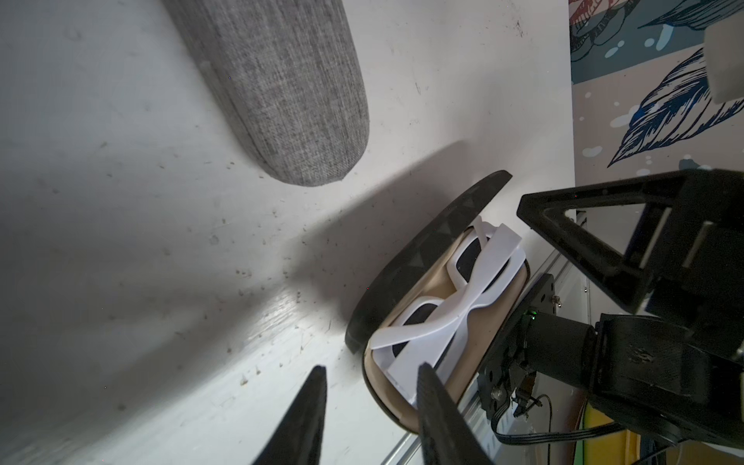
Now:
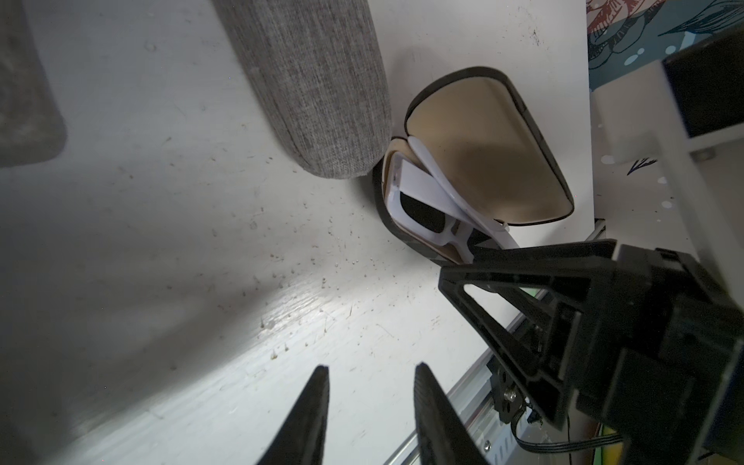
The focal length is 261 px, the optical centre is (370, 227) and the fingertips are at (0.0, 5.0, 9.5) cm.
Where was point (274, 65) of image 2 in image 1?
[226, 58]
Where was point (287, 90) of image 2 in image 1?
[243, 88]
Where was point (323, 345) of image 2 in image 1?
[300, 364]
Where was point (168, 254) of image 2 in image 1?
[109, 277]
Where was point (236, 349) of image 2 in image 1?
[202, 377]
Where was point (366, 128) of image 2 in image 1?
[339, 130]
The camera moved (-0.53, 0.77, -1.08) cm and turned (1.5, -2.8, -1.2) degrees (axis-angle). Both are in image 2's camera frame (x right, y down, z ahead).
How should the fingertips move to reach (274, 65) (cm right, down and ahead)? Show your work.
In image 1: (226, 58)
Lens distortion: small
With the camera's turn undone = (226, 58) rotated by (-1.5, 2.8, 1.2) degrees = (248, 69)
Parallax in x = 248 - 274 = -26 px
Pixels from centre = 248 - 370 = -122 px
Depth = (focal length * move right - pixels from centre * move ahead) / parallax = (261 * (-0.53) - (-122) * (-1.08)) / (-26) = (-138.33 - 131.76) / (-26) = -270.09 / (-26) = 10.4 cm
Right of the camera ≈ -3.8 cm
Down from the camera ≈ -6.1 cm
Offset = (right, down, depth) - fingertips = (-3.8, -6.1, 10.4) - (0.0, 5.0, 9.5) = (-3.8, -11.1, 0.9) cm
Between the fingers? no
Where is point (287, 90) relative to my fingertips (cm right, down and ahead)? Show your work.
In image 1: (243, 88)
Lens distortion: small
With the camera's turn undone = (243, 88) rotated by (-1.5, 2.8, 1.2) degrees = (263, 97)
Parallax in x = 263 - 287 = -24 px
Pixels from centre = 263 - 370 = -107 px
Depth = (focal length * move right - pixels from centre * move ahead) / parallax = (261 * (-0.53) - (-107) * (-1.08)) / (-24) = (-138.33 - 115.56) / (-24) = -253.89 / (-24) = 10.6 cm
Right of the camera ≈ -3.4 cm
Down from the camera ≈ -5.2 cm
Offset = (right, down, depth) - fingertips = (-3.4, -5.2, 10.6) - (0.0, 5.0, 9.5) = (-3.4, -10.2, 1.1) cm
Between the fingers? no
